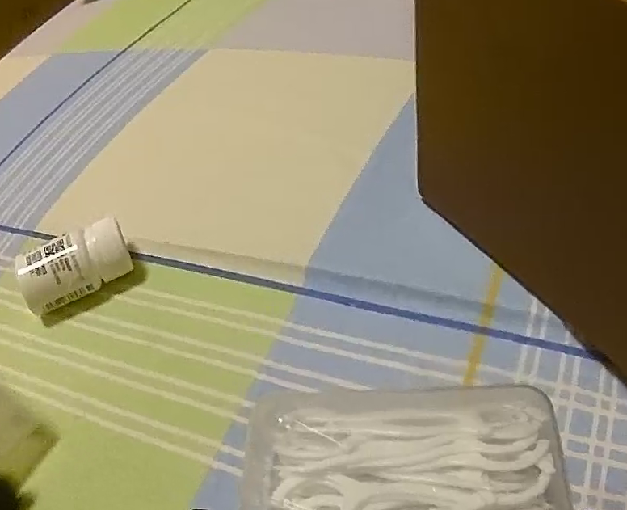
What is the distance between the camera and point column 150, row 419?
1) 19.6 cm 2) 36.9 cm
1

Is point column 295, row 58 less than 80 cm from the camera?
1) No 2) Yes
2

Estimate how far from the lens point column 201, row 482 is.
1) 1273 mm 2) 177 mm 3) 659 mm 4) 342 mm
2

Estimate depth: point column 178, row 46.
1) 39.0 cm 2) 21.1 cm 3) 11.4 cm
1

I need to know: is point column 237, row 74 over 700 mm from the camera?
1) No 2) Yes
1

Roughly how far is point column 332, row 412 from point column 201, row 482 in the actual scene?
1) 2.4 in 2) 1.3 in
1

